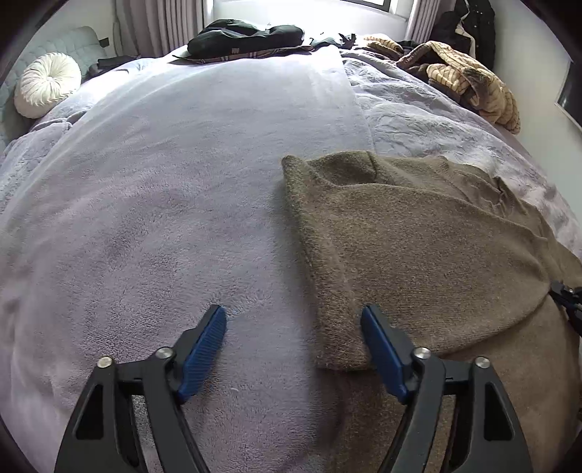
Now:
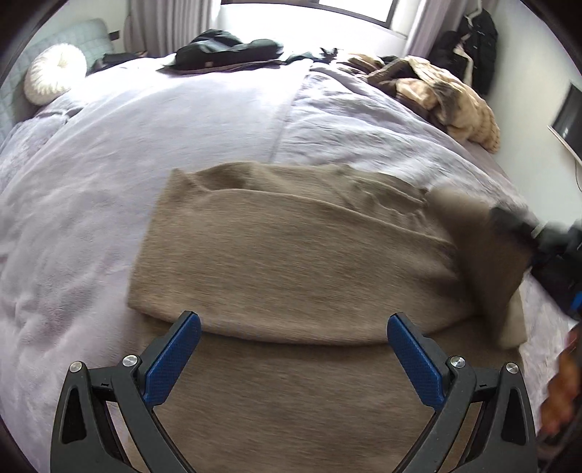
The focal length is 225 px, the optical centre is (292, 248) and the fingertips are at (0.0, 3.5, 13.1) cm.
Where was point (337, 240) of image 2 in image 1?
[476, 236]
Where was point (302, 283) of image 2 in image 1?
[469, 282]
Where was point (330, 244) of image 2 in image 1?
[473, 241]
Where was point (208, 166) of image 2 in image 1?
[317, 156]
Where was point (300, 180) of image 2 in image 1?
[421, 174]
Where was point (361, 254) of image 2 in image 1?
[490, 247]
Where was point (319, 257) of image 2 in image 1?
[471, 254]
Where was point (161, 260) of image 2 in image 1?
[356, 276]
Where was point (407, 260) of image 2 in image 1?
[511, 248]
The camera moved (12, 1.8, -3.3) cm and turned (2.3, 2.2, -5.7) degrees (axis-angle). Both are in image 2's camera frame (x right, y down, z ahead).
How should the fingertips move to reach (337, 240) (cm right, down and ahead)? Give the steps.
Same point in image 1: (476, 236)
Lens distortion: too large to triangulate
Depth ≈ 19.3 cm
Right of the camera = (x - centre x) * depth / focal length = (337 - 292) * 19.3 / 225 = 3.9 cm
Down from the camera = (y - centre y) * depth / focal length = (240 - 248) * 19.3 / 225 = -0.7 cm
Offset = (right, down, depth) - fingertips = (3.9, -0.7, 19.3) - (0.0, 3.5, 13.1) = (3.9, -4.2, 6.2) cm
If I closed now, would that point be between the fingertips? no
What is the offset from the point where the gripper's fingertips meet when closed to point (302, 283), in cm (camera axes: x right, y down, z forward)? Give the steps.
Same point in image 1: (469, 282)
Lens distortion: too large to triangulate
Depth ≈ 16.8 cm
Right of the camera = (x - centre x) * depth / focal length = (302 - 292) * 16.8 / 225 = 0.7 cm
Down from the camera = (y - centre y) * depth / focal length = (283 - 248) * 16.8 / 225 = 2.6 cm
Offset = (right, down, depth) - fingertips = (0.7, 2.6, 16.8) - (0.0, 3.5, 13.1) = (0.7, -0.9, 3.7) cm
If I closed now, would that point be between the fingertips? no
